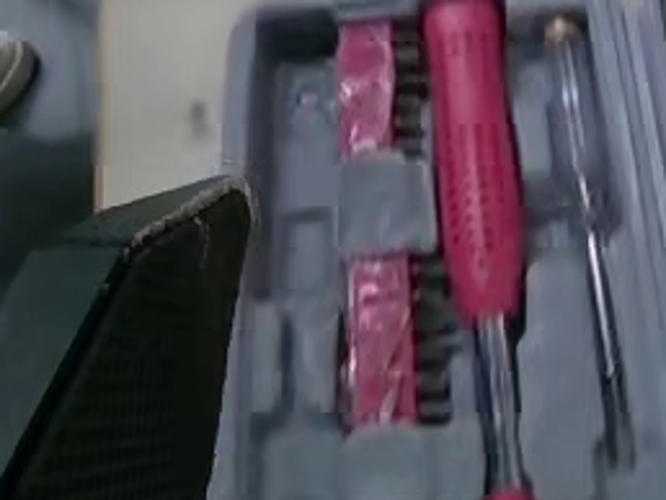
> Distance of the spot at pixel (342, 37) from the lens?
~31.0 cm
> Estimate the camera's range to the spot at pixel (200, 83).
~33.5 cm
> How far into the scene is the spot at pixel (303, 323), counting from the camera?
~28.2 cm
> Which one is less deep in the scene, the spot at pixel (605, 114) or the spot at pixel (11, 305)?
The spot at pixel (11, 305)
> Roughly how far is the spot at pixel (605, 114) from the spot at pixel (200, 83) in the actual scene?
~13.2 cm
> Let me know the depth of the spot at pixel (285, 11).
~31.5 cm
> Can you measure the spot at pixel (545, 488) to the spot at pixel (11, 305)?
~19.6 cm
